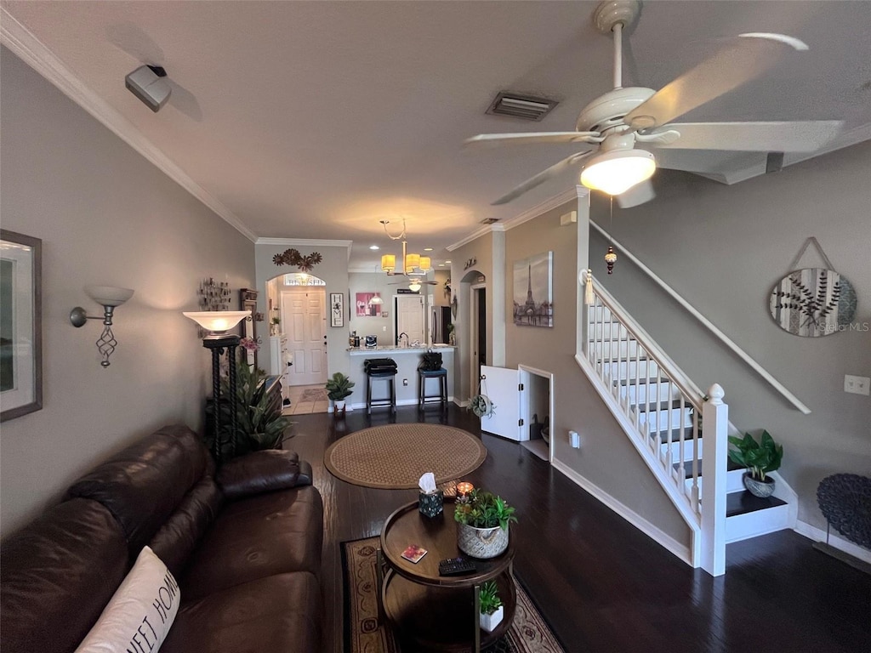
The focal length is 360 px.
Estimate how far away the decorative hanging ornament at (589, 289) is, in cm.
314.9
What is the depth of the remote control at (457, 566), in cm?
159.5
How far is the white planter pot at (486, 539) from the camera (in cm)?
166.0
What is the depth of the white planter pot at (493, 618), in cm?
165.2
